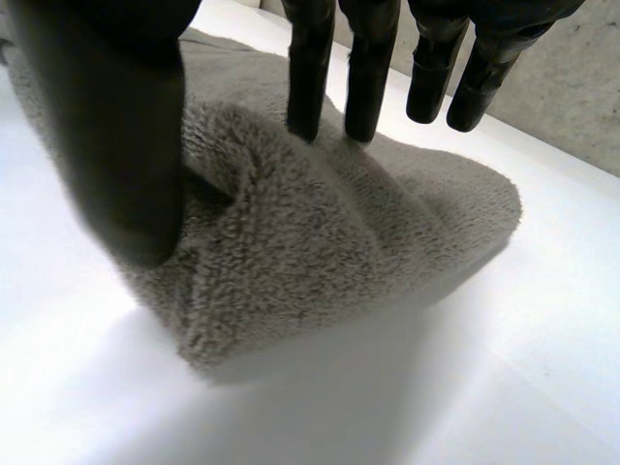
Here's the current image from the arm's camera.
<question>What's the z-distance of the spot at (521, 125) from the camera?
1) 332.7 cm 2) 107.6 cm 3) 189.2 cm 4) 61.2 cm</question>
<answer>4</answer>
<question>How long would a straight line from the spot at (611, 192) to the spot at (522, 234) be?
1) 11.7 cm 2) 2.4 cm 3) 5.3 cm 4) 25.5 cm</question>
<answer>4</answer>
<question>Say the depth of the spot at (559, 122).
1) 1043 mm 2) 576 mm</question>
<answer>2</answer>
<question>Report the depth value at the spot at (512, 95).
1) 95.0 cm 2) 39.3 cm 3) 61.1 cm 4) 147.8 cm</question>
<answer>3</answer>
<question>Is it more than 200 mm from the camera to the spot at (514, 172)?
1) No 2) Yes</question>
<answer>2</answer>
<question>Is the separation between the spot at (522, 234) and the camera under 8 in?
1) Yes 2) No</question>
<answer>2</answer>
